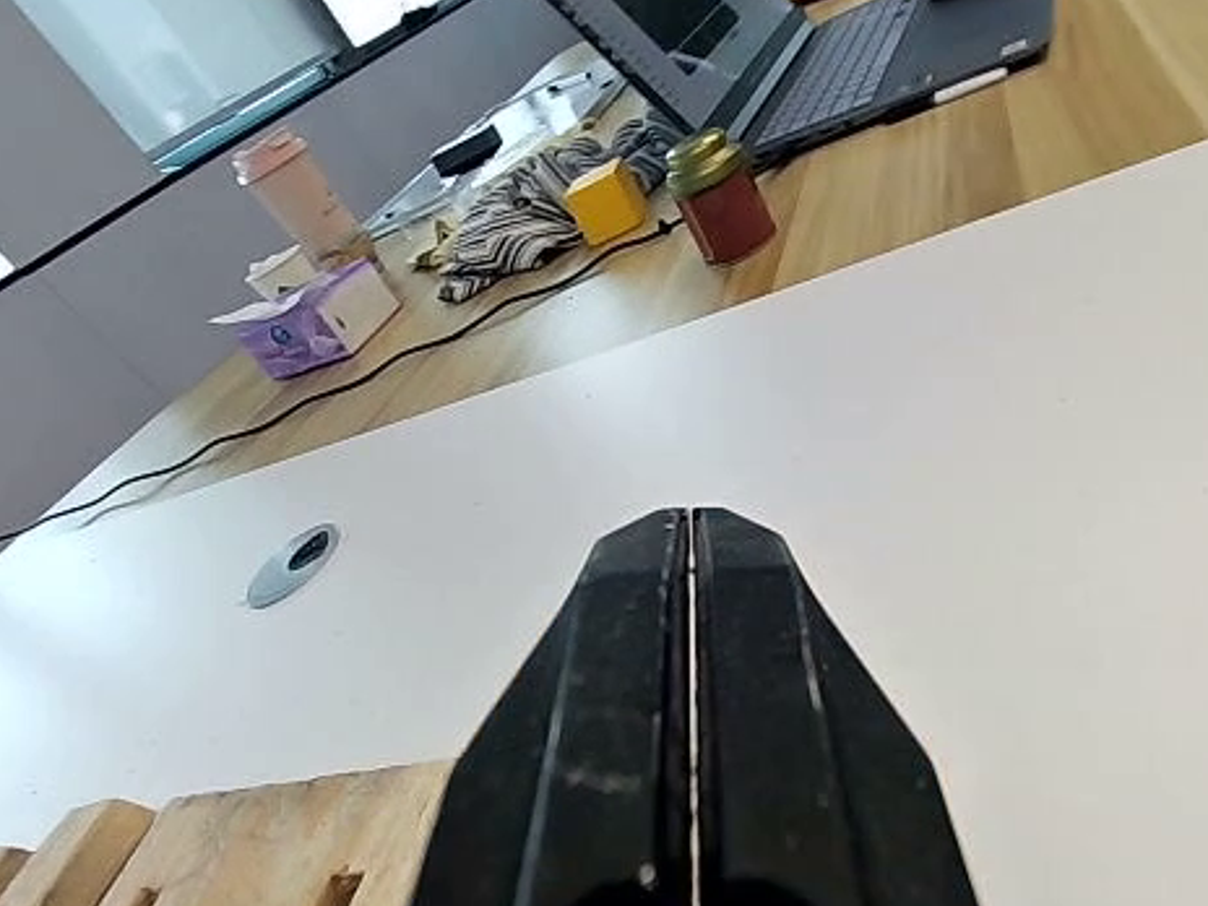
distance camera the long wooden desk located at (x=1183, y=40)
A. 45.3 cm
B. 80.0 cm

A

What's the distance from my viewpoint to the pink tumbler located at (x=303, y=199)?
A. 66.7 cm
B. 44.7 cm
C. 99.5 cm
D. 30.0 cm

C

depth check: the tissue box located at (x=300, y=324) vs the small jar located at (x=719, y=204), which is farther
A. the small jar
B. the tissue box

B

